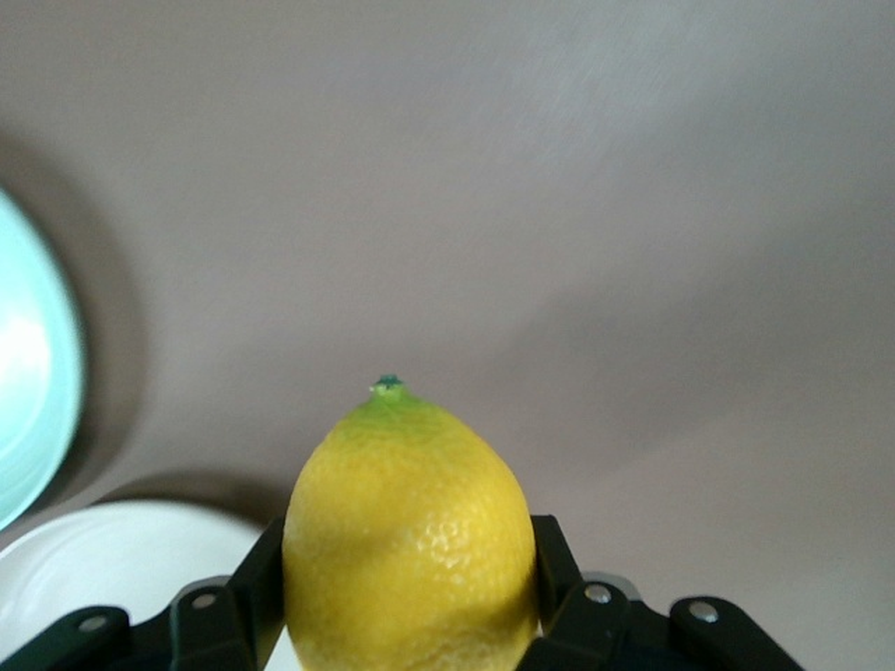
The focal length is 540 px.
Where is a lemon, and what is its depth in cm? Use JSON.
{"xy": [409, 538], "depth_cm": 10.7}
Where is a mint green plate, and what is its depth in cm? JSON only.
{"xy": [48, 432], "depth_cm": 22.4}
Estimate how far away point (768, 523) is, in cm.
23.7
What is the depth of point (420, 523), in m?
0.11
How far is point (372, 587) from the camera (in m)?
0.11
